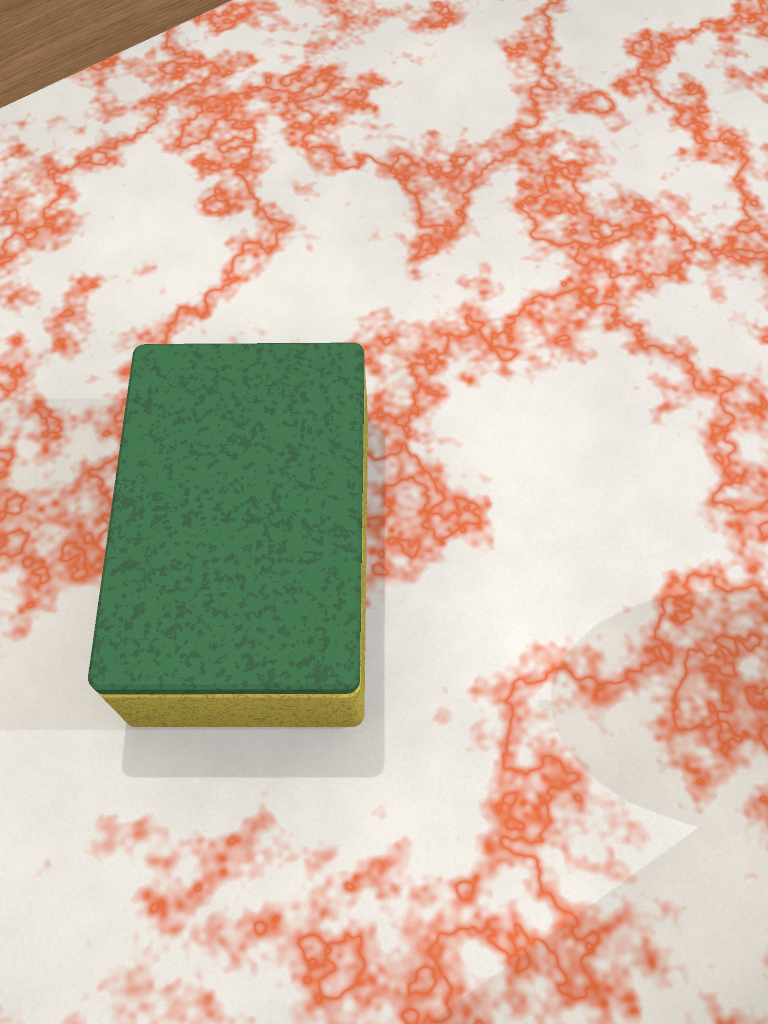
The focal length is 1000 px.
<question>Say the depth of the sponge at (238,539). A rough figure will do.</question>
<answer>approx. 26 centimetres</answer>
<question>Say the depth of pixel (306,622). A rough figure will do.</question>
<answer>approx. 25 centimetres</answer>
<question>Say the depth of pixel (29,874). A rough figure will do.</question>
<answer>approx. 26 centimetres</answer>
